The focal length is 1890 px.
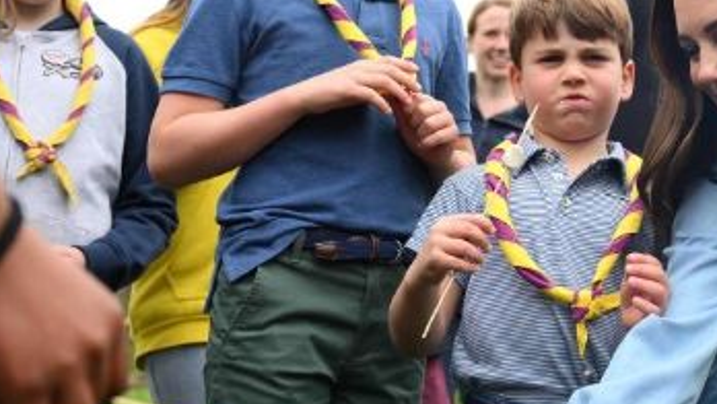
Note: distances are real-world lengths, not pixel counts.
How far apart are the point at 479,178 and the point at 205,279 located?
37.6 inches

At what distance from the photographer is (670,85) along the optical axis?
12.7ft

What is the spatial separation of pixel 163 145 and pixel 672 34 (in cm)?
109

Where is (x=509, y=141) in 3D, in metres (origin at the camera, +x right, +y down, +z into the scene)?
(0.35, -0.14, 4.39)

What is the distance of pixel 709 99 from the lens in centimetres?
378

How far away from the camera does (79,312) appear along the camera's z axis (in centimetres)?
161

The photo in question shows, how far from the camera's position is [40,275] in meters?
1.62

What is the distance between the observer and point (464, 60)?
4.38 meters

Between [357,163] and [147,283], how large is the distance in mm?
1030

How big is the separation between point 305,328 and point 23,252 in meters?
2.29

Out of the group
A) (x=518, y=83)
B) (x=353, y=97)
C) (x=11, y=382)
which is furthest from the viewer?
(x=518, y=83)

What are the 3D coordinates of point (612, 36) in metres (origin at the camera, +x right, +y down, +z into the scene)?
(0.59, -0.38, 4.34)

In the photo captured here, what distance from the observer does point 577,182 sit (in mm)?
4222

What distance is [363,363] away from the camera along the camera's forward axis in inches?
160

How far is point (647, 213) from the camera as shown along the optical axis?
13.3 ft

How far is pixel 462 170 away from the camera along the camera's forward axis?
4.19m

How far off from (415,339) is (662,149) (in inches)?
25.3

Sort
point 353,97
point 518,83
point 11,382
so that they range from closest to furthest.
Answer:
point 11,382 → point 353,97 → point 518,83

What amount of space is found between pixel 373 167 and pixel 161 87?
0.50m

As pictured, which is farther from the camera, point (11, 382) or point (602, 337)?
point (602, 337)

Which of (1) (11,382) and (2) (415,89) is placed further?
(2) (415,89)

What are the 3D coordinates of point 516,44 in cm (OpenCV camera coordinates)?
(37, -37, 444)
